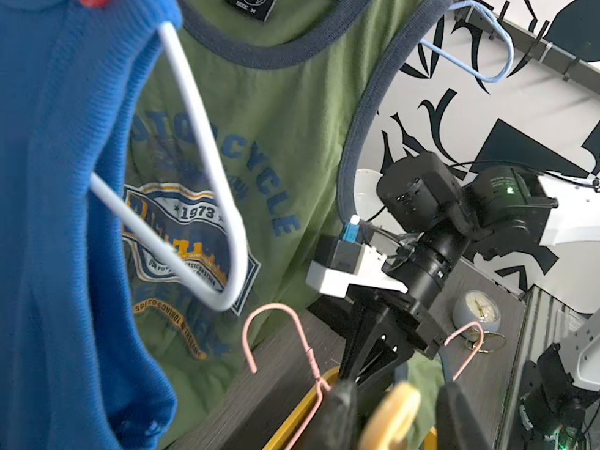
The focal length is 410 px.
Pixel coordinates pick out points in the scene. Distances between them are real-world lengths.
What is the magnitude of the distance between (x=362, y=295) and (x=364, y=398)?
0.16 metres

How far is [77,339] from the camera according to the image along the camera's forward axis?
17.3 centimetres

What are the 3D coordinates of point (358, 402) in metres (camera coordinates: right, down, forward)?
(0.076, 0.196, 0.511)

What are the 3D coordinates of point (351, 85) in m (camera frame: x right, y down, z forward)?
(0.044, -0.108, 0.328)

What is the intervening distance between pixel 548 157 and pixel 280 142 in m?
0.63

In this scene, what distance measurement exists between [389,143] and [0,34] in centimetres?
85.0

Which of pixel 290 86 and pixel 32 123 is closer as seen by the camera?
pixel 32 123

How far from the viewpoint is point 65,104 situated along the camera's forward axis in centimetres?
12.8

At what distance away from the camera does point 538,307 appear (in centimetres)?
83.4

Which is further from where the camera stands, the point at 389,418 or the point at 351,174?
the point at 351,174

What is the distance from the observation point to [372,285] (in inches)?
14.88

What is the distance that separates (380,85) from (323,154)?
0.250 feet

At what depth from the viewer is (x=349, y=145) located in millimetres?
354

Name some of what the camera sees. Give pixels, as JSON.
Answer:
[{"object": "white wire hanger", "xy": [218, 170]}, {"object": "pale blue wire hanger", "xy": [508, 43]}]

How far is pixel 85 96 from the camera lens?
0.12m

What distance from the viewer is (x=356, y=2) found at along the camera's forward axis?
0.949ft

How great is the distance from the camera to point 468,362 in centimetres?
70.5

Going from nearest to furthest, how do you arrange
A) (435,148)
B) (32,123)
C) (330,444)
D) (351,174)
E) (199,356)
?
(330,444) → (32,123) → (351,174) → (199,356) → (435,148)
